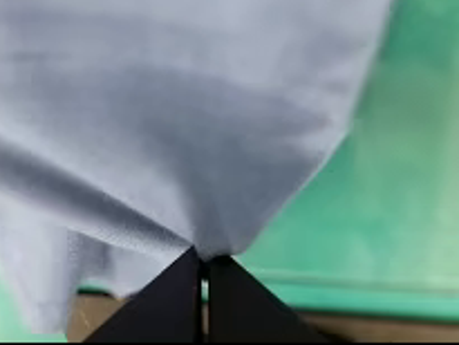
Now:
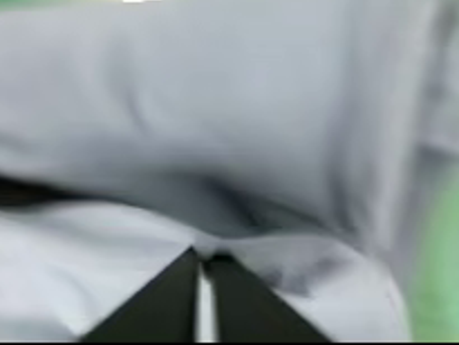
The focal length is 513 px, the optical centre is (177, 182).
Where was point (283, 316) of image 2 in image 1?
on the gripper
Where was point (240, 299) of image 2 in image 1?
on the gripper
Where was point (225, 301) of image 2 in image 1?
on the gripper
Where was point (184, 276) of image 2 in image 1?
on the gripper
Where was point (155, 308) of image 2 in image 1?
on the gripper
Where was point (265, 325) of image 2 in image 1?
on the gripper
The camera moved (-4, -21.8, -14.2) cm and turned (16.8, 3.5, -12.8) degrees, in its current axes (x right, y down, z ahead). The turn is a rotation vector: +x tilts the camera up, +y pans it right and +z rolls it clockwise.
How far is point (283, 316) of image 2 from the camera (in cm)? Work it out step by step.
Match in image 1: it moves with the camera, so can't triangulate
Depth by eye ≈ 11.3 cm
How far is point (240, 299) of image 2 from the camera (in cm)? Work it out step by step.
Match in image 1: it moves with the camera, so can't triangulate
Depth by eye ≈ 12.2 cm
